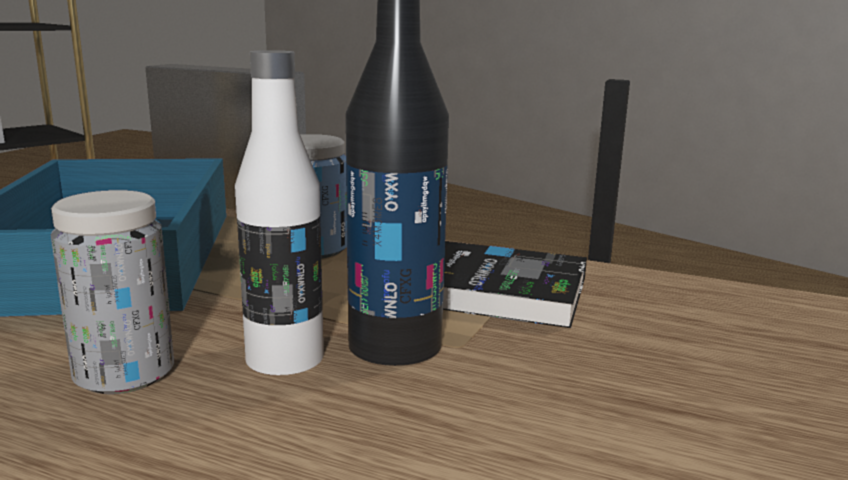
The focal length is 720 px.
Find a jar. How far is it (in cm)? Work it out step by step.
Location: (112, 290)
Endpoints: (102, 191), (121, 393)
Size in the image = √((121 − 102)² + (393 − 191)²) = 203 px
Real size ≈ 14.1 cm
Depth = focal length × real size / size in the image = 720 × 14.1 / 203 = 50.0 cm
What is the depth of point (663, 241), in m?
3.69
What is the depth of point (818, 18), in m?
3.11
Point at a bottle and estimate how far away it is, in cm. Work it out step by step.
Location: (279, 228)
Endpoints: (273, 50), (282, 374)
Size in the image = √((282 − 273)² + (374 − 50)²) = 324 px
Real size ≈ 23.3 cm
Depth = focal length × real size / size in the image = 720 × 23.3 / 324 = 51.8 cm
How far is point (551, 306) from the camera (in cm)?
62.3
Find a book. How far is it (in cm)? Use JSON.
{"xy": [512, 283], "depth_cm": 65.7}
